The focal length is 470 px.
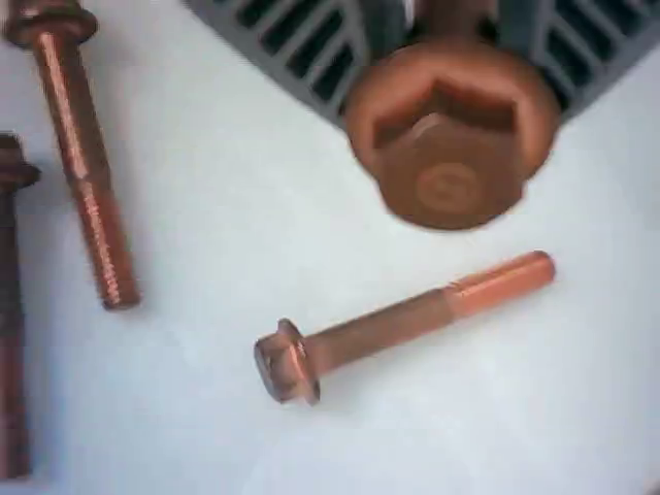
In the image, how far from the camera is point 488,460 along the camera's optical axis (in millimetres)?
256

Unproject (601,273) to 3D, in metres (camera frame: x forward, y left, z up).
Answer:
(0.235, -0.141, -0.016)

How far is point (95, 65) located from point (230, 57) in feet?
0.23

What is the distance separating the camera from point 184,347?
0.871ft

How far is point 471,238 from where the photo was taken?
0.787ft

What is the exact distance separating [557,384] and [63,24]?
0.30 metres

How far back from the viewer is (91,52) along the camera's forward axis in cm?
24.1

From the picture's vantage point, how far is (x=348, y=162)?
0.780 feet

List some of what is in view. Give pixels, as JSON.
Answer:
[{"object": "copper bolt", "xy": [450, 155]}]

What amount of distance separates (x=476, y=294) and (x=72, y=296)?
214 millimetres

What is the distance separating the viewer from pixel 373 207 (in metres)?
0.24

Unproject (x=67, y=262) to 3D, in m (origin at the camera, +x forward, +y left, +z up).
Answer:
(0.259, 0.138, -0.011)

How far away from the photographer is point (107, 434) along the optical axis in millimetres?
258

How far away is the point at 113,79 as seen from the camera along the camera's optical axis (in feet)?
0.79

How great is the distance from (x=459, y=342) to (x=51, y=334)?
0.732ft
